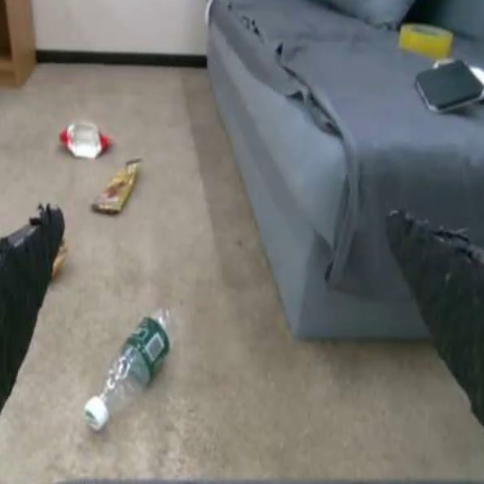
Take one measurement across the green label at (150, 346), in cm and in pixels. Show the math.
True span ≈ 5.3 cm
Edges: (140, 354), (167, 335)
Apparent span = √((167 - 140)² + (354 - 335)²) = 33 px
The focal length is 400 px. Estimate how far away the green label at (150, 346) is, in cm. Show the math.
Distance = focal length · true span / apparent span = 400 · 5.3 / 33 = 64.2 cm
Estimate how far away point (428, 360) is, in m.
0.719
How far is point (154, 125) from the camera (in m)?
1.421
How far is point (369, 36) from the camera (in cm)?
106.4
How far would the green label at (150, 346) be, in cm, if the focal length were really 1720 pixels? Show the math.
Distance = focal length · true span / apparent span = 1720 · 5.3 / 33 = 276.2 cm
